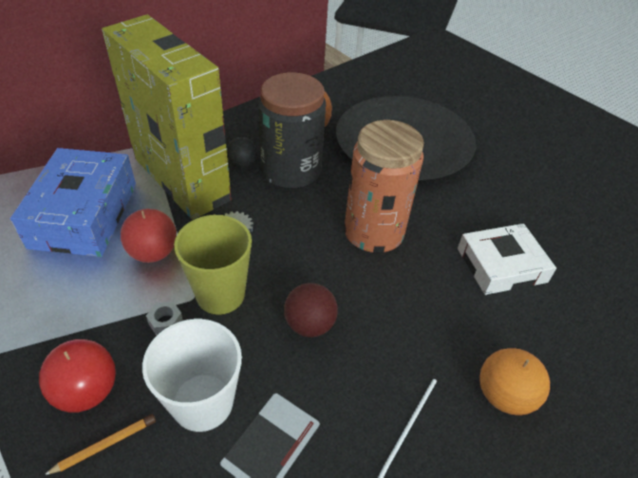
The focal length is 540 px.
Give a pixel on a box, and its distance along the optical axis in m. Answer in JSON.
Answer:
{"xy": [505, 259], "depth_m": 0.634}

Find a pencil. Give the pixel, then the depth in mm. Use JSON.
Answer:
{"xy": [103, 444], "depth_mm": 481}

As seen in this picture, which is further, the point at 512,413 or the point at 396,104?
the point at 396,104

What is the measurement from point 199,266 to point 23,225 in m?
0.215

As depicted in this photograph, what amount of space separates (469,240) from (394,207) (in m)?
0.112

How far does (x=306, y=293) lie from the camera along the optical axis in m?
0.550

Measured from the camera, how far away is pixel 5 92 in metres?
0.949

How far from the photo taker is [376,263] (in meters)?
0.656

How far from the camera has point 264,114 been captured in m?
0.663

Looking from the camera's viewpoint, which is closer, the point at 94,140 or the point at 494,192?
the point at 494,192

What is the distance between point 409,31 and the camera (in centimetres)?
208.7

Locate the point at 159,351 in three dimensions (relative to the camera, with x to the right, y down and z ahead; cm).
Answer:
(-14.6, 10.2, 48.2)

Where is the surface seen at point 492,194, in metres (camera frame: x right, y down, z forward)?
(0.237, -0.061, 0.751)

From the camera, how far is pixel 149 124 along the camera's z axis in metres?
0.646

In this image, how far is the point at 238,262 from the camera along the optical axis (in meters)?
0.530

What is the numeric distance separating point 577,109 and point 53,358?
0.852 meters

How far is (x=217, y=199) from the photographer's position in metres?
0.698

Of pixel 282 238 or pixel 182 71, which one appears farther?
pixel 282 238

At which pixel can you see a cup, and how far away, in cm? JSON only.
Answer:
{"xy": [194, 372], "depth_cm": 53.2}

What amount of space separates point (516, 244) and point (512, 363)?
0.619ft
